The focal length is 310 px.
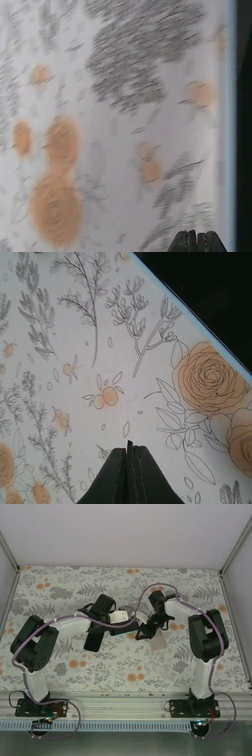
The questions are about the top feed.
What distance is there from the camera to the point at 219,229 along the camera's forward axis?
0.136m

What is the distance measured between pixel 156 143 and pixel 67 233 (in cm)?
8.5

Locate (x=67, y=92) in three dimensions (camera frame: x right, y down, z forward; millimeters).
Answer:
(-34, -20, 202)

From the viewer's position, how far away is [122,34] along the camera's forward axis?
0.580 feet

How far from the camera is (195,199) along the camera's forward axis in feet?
0.474

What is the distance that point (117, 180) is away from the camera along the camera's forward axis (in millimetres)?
175

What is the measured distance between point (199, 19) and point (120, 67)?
5.2 cm

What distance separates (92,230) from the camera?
0.185 metres

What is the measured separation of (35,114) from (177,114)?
0.353 ft

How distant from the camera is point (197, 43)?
147 millimetres

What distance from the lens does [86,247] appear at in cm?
18.8

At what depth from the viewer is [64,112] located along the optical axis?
20.3 centimetres

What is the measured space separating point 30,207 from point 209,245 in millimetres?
169

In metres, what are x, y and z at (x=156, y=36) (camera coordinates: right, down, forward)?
(0.016, -0.047, 0.162)

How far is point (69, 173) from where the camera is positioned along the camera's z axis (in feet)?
0.653

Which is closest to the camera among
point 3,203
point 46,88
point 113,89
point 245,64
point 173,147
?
point 245,64

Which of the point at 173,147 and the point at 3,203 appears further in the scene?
the point at 3,203

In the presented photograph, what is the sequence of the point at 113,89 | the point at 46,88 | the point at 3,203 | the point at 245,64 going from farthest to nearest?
1. the point at 3,203
2. the point at 46,88
3. the point at 113,89
4. the point at 245,64

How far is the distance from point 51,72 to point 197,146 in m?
0.113

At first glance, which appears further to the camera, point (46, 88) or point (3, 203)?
point (3, 203)

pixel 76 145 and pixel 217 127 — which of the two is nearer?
pixel 217 127

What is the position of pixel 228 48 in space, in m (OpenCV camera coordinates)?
(0.047, -0.035, 0.137)

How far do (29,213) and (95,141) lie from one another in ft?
0.247
